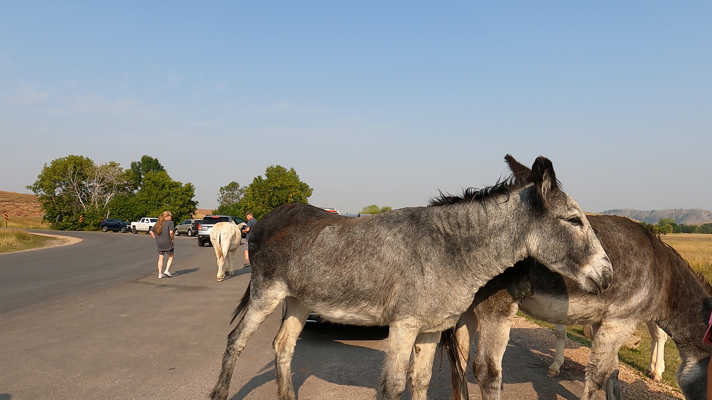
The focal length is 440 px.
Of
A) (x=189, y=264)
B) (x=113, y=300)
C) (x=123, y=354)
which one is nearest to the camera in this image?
(x=123, y=354)

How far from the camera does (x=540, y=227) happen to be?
3.70 m

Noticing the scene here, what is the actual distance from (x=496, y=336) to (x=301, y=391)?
2243mm

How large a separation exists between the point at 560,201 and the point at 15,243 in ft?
103

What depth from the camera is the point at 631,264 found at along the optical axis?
4457 mm

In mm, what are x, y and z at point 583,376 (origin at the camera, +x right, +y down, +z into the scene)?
(2982, 2316, 5781)

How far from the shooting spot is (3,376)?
5.05m

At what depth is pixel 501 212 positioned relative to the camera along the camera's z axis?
12.6ft

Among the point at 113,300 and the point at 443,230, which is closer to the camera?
the point at 443,230

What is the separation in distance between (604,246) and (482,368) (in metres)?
1.75

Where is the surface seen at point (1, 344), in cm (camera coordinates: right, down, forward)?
(-512, 209, 637)

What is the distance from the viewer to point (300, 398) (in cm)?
477

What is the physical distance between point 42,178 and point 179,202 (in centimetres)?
1829

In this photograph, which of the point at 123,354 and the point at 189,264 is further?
the point at 189,264

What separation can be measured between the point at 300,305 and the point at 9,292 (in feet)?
32.5

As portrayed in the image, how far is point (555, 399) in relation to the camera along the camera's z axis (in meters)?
4.95

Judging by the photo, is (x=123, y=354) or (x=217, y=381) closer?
(x=217, y=381)

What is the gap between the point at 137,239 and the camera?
35.6m

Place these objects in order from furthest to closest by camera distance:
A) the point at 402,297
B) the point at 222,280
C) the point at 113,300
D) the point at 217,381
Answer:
the point at 222,280 → the point at 113,300 → the point at 217,381 → the point at 402,297

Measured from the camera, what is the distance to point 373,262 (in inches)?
150

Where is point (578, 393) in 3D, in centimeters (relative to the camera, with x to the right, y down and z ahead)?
(262, 228, 520)

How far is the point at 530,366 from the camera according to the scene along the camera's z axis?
6.06 metres

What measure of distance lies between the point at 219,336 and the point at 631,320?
5766mm
